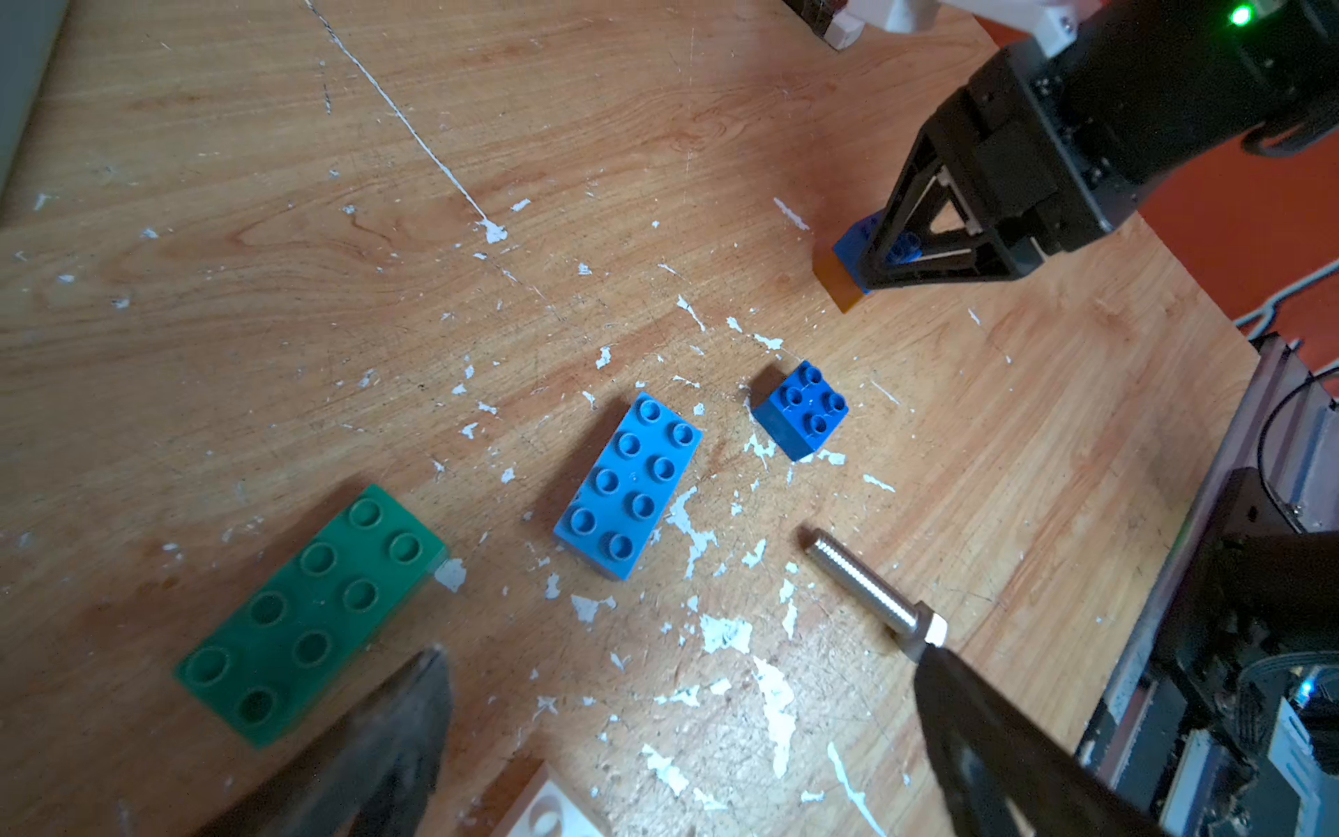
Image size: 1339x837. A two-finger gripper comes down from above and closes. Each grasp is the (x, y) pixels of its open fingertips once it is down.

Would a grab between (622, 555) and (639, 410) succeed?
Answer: No

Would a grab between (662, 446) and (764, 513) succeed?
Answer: No

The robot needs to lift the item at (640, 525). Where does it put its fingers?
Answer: [[570, 450], [679, 526]]

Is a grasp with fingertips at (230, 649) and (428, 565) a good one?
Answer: No

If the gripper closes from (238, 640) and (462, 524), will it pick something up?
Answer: No

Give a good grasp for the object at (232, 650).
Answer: [[271, 546], [402, 661]]

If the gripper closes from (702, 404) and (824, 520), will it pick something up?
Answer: No

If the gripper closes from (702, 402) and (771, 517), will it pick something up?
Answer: No

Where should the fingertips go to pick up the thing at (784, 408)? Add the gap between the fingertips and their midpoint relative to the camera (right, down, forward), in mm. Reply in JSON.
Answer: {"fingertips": [[759, 371], [834, 455]], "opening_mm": 53, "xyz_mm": [59, 4, 234]}

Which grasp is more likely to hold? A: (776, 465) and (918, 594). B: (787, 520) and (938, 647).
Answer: B

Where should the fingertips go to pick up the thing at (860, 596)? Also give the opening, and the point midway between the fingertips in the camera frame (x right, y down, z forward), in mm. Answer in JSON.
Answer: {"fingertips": [[841, 621], [879, 556]], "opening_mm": 36, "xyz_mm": [83, 78, 213]}

